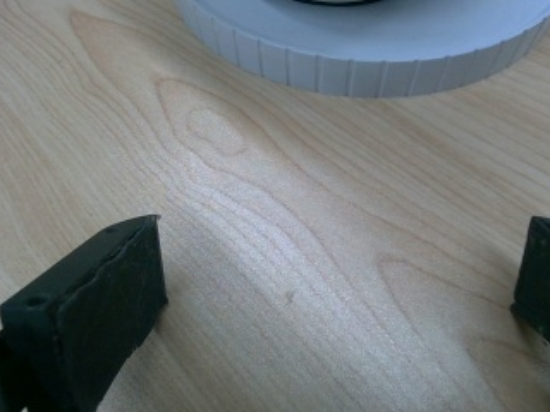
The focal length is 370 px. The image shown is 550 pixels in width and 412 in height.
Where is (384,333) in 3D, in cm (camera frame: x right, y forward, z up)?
(2.7, 9.0, -3.2)

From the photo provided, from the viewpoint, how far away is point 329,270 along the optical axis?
0.324 ft

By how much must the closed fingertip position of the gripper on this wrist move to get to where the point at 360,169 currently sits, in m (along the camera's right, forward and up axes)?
(0.008, 0.001, 0.018)

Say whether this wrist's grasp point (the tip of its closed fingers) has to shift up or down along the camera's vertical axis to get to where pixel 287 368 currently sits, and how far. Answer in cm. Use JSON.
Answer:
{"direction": "down", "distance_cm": 3.2}

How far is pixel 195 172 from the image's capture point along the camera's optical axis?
11.7cm

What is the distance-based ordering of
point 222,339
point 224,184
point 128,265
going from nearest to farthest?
point 128,265 → point 222,339 → point 224,184

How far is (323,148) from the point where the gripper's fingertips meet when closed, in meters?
0.025

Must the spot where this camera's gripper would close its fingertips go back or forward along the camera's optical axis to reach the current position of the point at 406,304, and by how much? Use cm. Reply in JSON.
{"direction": "back", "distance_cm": 1.9}

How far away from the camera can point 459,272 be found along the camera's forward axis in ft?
0.312

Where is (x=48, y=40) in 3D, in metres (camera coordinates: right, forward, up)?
(-0.086, 0.150, 0.064)

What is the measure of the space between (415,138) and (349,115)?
0.022 metres

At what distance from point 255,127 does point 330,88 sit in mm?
29

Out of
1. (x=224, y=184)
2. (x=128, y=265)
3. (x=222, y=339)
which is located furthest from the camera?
(x=224, y=184)

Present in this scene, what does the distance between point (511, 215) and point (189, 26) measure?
13.0 centimetres

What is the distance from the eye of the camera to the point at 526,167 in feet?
0.354

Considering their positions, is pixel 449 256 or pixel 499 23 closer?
pixel 449 256

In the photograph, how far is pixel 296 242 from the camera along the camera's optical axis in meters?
0.103

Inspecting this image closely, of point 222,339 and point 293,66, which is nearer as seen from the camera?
point 222,339

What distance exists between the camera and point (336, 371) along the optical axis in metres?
0.087

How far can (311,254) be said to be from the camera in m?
0.101

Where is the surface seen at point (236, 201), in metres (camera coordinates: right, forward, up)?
(-0.011, 0.111, 0.001)

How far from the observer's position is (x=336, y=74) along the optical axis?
120 mm

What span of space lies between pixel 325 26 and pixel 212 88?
0.044 meters

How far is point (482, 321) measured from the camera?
0.089 meters

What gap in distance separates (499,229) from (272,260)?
0.064m

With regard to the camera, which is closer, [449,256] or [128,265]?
[128,265]

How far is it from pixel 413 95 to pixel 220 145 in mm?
67
